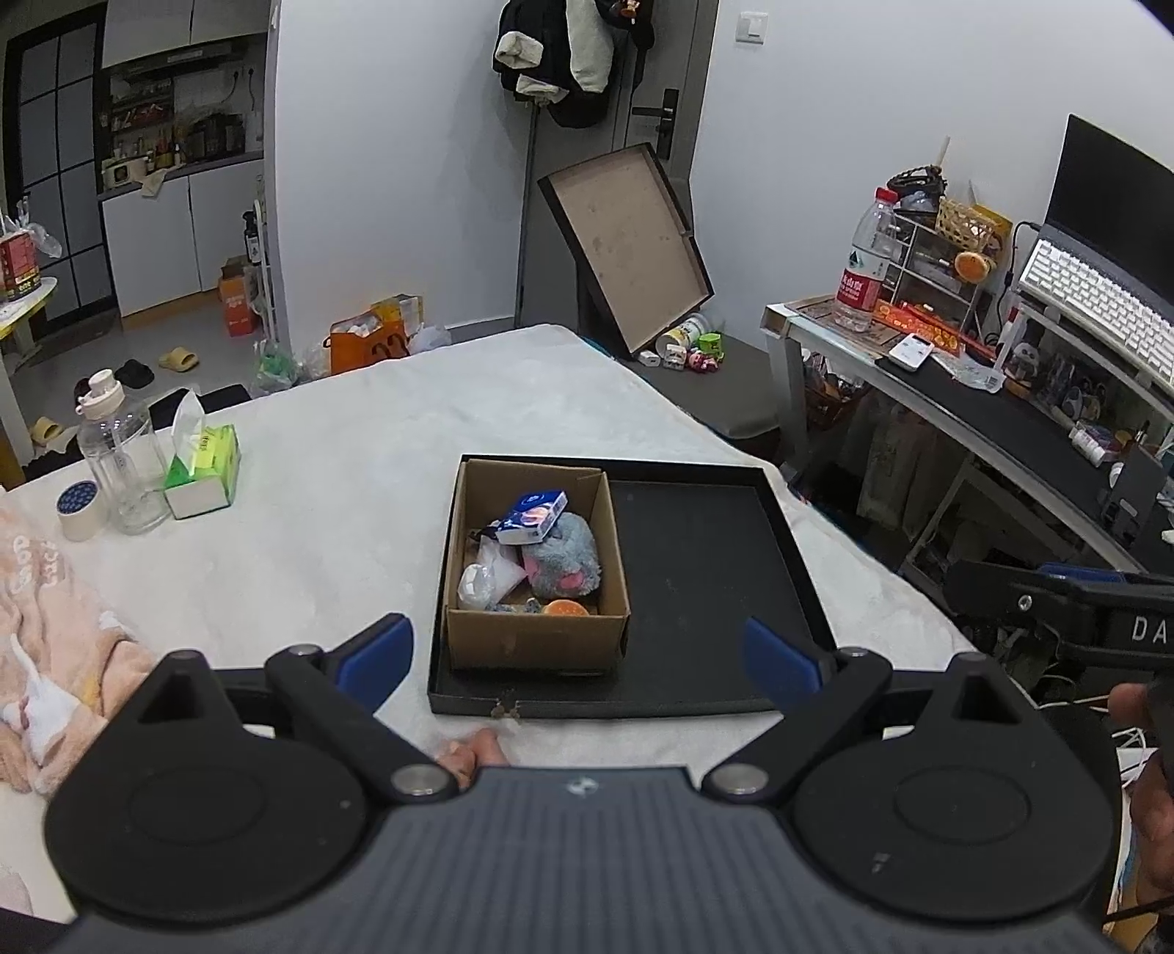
Operator: How wide is the grey plush toy, so I know how far to open the claw, in inches? Just the number.
Robot: 2.9
Operator: Which has the lower depth value, the grey plush toy or the brown cardboard box at <483, 641>?
Robot: brown cardboard box
